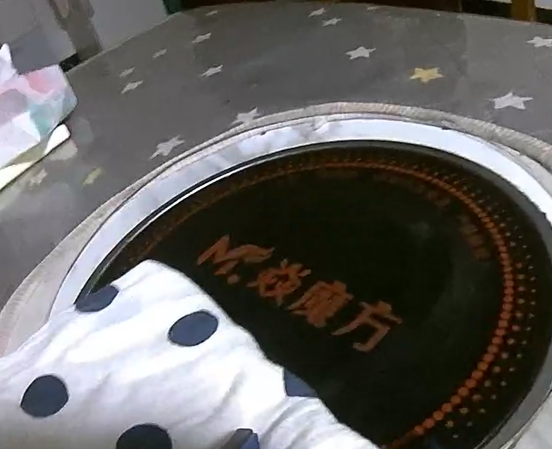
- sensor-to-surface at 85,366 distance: 16.4 cm
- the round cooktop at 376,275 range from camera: 22.7 cm
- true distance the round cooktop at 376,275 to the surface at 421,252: 2.3 cm
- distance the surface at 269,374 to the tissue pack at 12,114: 37.2 cm
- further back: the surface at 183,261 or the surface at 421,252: the surface at 183,261
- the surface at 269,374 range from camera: 15.3 cm
